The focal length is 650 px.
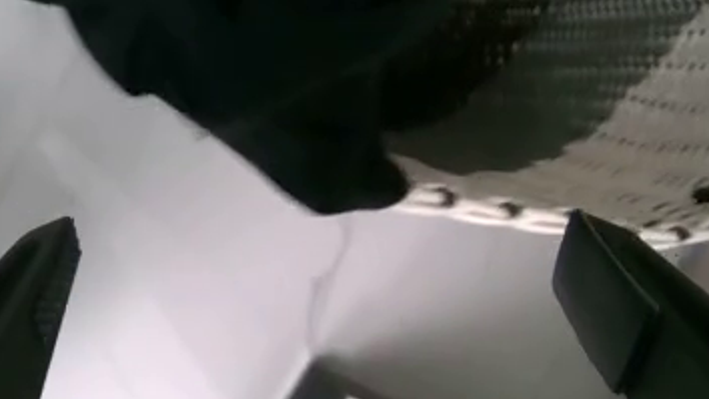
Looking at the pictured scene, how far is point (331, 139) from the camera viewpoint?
0.758 feet

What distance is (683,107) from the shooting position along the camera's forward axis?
473 millimetres

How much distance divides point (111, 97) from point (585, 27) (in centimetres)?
43.8

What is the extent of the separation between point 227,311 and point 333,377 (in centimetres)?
18.6

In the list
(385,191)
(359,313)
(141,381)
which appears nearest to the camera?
(385,191)

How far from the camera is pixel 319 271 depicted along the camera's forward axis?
77.9 centimetres

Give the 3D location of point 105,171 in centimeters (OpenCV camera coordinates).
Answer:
(-24.7, -2.9, 62.1)

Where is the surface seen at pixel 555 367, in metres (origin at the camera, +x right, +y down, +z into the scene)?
(0.310, 0.263, 1.044)

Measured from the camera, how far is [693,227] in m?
0.346

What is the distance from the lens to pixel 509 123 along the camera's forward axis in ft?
1.841

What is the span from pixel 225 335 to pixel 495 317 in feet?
1.344

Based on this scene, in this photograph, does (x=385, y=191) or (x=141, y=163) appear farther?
(x=141, y=163)

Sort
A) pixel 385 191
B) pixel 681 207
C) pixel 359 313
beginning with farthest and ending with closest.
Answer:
pixel 359 313 > pixel 681 207 > pixel 385 191

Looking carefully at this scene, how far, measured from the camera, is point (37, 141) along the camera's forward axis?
58.2cm

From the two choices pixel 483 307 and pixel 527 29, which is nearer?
pixel 527 29

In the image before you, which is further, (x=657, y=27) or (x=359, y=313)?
(x=359, y=313)

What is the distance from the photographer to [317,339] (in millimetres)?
803

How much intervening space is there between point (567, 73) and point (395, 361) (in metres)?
0.453

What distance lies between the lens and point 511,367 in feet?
3.263

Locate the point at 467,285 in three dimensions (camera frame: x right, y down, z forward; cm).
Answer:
(15.1, 11.8, 90.7)

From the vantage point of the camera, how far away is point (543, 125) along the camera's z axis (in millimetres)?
537

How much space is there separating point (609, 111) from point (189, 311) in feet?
1.505

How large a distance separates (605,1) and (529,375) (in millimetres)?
601
